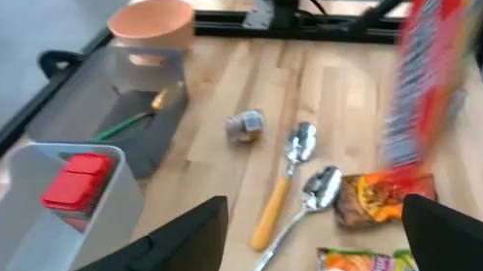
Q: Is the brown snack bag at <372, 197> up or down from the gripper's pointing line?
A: down
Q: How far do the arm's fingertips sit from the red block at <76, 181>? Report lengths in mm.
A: approx. 306 millimetres
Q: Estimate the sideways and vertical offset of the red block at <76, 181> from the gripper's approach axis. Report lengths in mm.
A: left: 226 millimetres, down: 80 millimetres
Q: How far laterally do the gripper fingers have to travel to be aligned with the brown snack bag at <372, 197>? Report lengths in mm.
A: right: 92 millimetres
